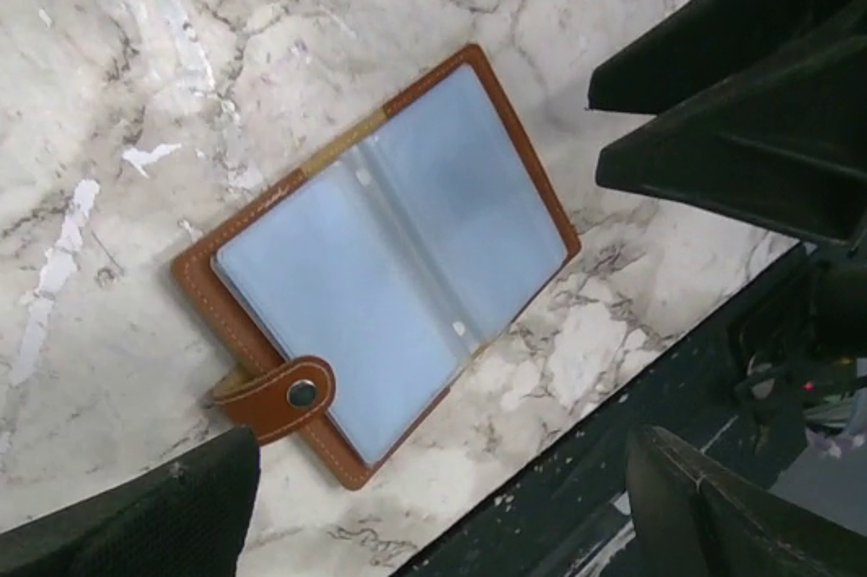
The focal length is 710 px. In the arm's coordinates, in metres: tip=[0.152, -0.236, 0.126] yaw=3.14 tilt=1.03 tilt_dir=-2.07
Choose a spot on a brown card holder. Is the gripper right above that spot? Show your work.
Brown card holder: pixel (274, 401)
Spot straight below the gripper: (268, 407)
Offset right in the picture ≈ 0.002 m
Offset up in the picture ≈ 0.001 m
Picture right, in the arm's axes = (cos(yaw), sin(yaw)) = (cos(3.14), sin(3.14)) = (-1.000, 0.002)
Picture up, in the arm's axes = (-sin(yaw), cos(yaw)) = (-0.002, -1.000)
Move = offset right × picture right + offset up × picture up = 0.002 × (-1.000, 0.002) + 0.001 × (-0.002, -1.000) = (-0.002, -0.001) m
Goal = tip + move = (0.152, -0.236) + (-0.002, -0.001) = (0.150, -0.237) m
Length of the move = √((-0.002)² + (-0.001)²) = 0.002 m
Lined up (within 0.02 m)? 0.002 < 0.02, so yes
